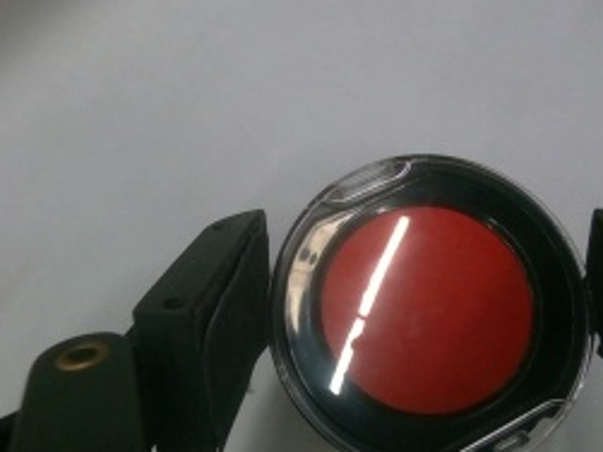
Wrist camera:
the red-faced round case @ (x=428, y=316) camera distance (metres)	0.083
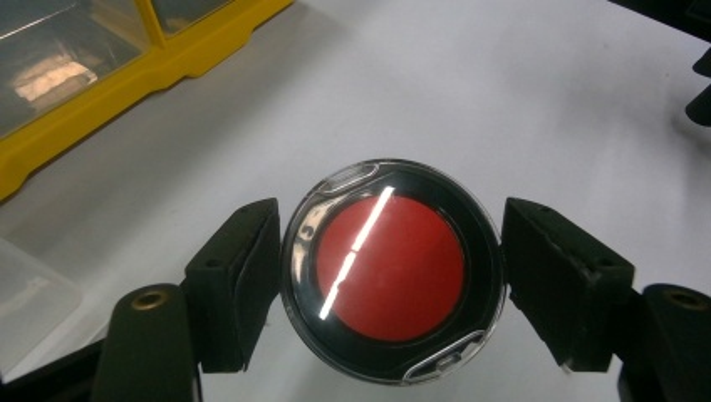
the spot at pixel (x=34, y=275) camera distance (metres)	0.167
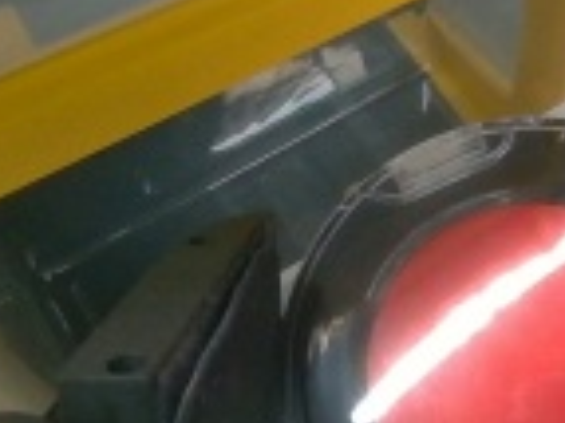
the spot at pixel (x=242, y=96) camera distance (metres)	0.232
